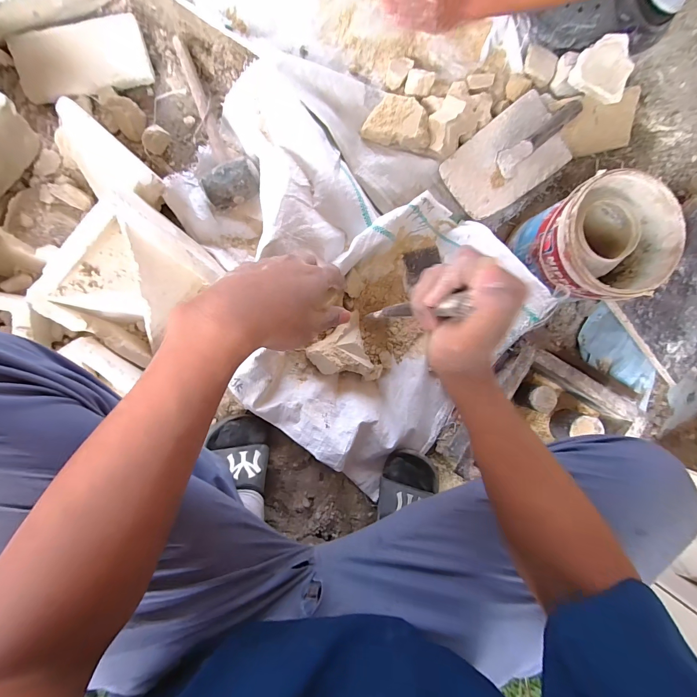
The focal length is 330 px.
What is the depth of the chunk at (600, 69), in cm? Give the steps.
Opposite edges: (625, 33), (592, 98)
Physical size ≈ 12.9 cm
Size in pixels = √((625 - 592)² + (98 - 33)²) = 73 px
Distance from the camera = focal length × physical size / size in pixels = 330 × 12.9 / 73 = 58.3 cm
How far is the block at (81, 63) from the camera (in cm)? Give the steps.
Opposite edges: (17, 72), (146, 47)
Physical size ≈ 21.9 cm
Size in pixels = √((146 - 17)² + (72 - 47)²) = 131 px
Distance from the camera = focal length × physical size / size in pixels = 330 × 21.9 / 131 = 55.2 cm
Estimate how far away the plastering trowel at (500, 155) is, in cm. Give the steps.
Opposite edges: (457, 204), (575, 107)
Physical size ≈ 27.0 cm
Size in pixels = √((575 - 457)² + (204 - 107)²) = 153 px
Distance from the camera = focal length × physical size / size in pixels = 330 × 27.0 / 153 = 58.2 cm
